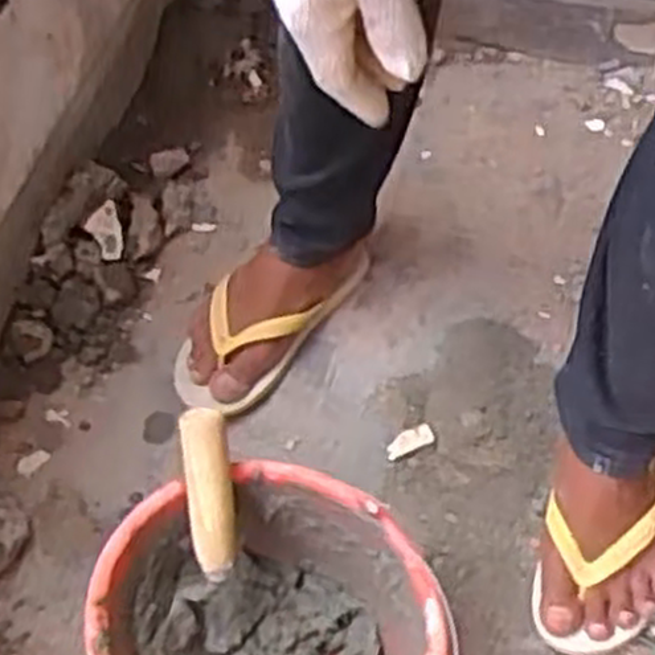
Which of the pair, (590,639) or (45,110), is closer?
(590,639)

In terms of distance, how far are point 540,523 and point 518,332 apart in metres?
0.217

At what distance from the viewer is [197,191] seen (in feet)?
3.789

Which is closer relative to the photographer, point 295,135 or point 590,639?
point 590,639

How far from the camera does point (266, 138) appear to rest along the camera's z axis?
4.023 feet

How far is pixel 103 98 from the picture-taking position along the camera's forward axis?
1.143 metres

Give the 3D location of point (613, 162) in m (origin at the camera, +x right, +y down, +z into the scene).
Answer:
(0.320, -0.184, 1.177)

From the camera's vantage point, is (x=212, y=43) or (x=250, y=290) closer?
(x=250, y=290)

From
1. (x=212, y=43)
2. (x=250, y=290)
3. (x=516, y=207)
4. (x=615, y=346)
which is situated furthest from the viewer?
(x=212, y=43)

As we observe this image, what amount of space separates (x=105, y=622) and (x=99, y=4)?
655mm

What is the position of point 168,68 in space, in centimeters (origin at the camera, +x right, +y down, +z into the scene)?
(-19.2, -31.2, 128.1)

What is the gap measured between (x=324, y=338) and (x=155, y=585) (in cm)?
34.5

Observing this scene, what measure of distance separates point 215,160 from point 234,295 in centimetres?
23.2

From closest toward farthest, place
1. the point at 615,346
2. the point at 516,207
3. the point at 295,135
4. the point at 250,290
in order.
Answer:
1. the point at 615,346
2. the point at 295,135
3. the point at 250,290
4. the point at 516,207

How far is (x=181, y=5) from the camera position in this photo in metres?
1.312

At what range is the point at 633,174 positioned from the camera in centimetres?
73.1

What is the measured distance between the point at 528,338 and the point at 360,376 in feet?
0.571

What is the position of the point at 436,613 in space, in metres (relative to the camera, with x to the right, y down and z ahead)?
(0.075, 0.197, 0.705)

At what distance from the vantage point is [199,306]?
1072mm

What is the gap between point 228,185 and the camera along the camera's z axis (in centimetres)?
118.2

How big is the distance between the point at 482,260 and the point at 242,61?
0.384 metres

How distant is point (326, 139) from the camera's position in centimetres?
89.6

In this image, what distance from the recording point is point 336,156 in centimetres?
90.1
